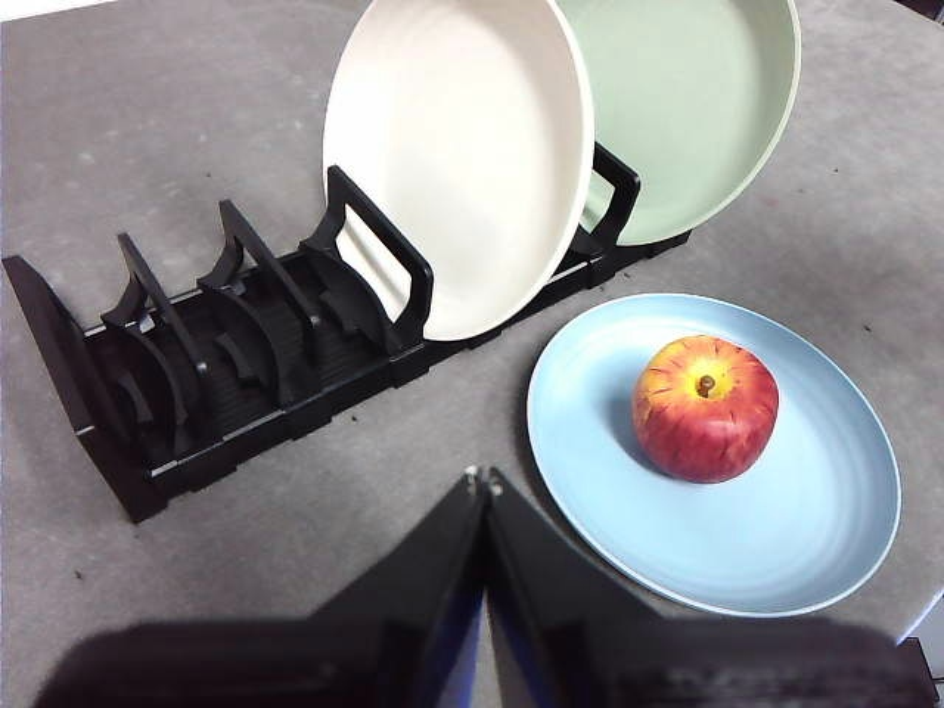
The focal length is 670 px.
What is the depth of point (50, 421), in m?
0.361
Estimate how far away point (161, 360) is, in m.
0.358
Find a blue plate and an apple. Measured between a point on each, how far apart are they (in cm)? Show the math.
Blue plate: at (778, 542), depth ≈ 34.9 cm
Apple: at (705, 398), depth ≈ 33.2 cm
Gap in the image plane ≈ 8.6 cm
Depth gap = 34.9 - 33.2 = 1.7 cm
Straight-line distance = √(gap in the image plane² + depth gap²) = √(8.6² + 1.7²) = 8.8 cm
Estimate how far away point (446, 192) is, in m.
0.400
